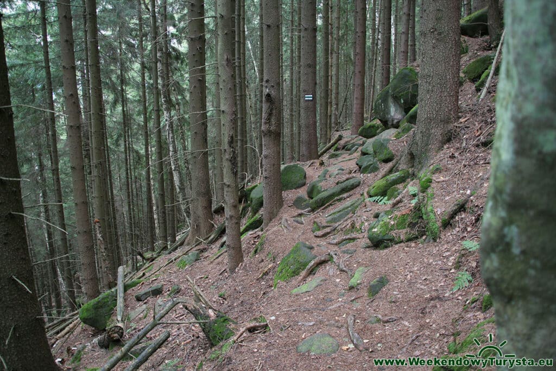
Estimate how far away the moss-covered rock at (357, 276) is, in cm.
485.9
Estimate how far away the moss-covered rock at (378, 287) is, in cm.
448.4
